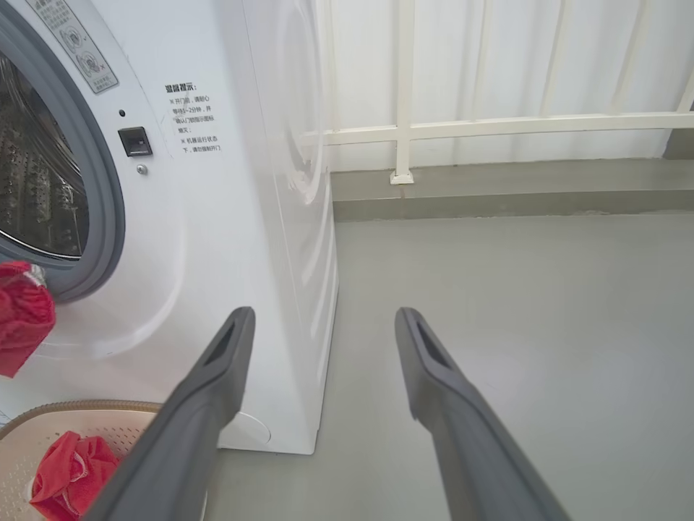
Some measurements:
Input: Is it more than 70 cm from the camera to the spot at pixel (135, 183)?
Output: no
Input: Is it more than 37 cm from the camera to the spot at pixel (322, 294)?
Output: yes
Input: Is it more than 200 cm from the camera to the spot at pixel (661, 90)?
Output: no
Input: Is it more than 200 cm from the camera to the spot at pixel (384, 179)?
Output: no
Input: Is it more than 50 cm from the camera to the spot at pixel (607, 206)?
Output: yes
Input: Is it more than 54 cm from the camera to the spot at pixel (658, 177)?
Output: yes
